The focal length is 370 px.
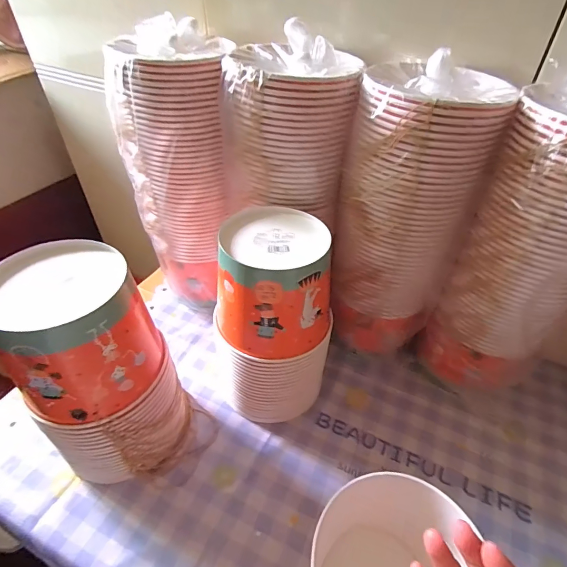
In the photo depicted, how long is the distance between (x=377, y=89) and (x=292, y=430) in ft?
1.533

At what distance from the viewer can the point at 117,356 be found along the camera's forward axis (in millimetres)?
378

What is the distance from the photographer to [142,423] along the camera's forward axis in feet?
1.472

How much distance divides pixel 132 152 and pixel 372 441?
0.547 meters

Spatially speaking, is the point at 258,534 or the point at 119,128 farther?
the point at 119,128

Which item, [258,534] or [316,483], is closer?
[258,534]

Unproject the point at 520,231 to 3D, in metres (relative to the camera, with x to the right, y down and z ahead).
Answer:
(0.260, -0.057, 0.393)

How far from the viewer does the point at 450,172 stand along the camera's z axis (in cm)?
40.4

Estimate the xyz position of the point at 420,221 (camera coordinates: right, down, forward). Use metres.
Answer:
(0.166, -0.074, 0.437)

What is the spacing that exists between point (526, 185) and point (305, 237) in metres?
0.240

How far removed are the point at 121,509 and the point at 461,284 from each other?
525mm

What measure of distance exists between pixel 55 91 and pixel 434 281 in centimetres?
99.7

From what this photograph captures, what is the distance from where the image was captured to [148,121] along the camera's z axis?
49.2 centimetres

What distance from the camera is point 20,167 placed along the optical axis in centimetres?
111.3

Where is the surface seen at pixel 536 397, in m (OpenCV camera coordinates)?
(0.428, 0.192, 0.603)

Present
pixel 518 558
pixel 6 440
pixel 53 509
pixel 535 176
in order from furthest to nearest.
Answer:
pixel 6 440 → pixel 53 509 → pixel 518 558 → pixel 535 176

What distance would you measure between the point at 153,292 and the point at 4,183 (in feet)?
2.299

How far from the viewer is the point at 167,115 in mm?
479

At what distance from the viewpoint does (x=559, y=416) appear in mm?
579

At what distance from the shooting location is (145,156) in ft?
1.756

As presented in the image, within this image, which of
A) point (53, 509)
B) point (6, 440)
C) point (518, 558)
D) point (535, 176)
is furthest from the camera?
point (6, 440)

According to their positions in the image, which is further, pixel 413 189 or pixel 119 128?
pixel 119 128

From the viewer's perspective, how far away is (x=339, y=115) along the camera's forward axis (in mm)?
433
